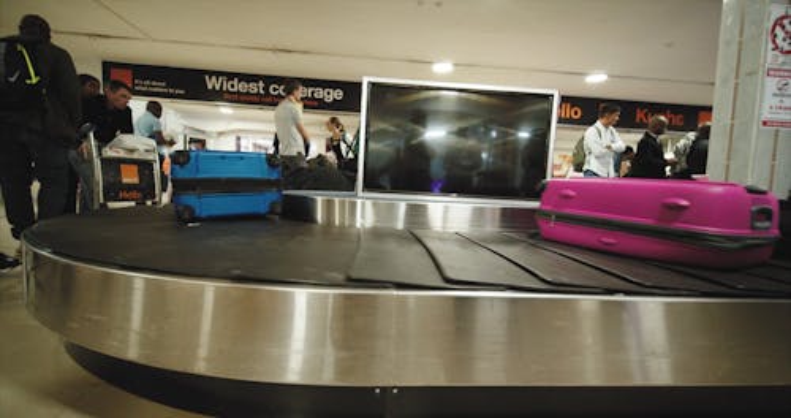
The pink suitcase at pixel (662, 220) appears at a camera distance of 1.54 m.
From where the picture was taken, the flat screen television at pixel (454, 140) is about 2.44 m away.
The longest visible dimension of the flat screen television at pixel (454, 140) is 1.09 m.
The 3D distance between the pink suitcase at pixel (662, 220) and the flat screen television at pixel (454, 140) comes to 1.18 m.
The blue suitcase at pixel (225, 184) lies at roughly 2.03 m from the camera.
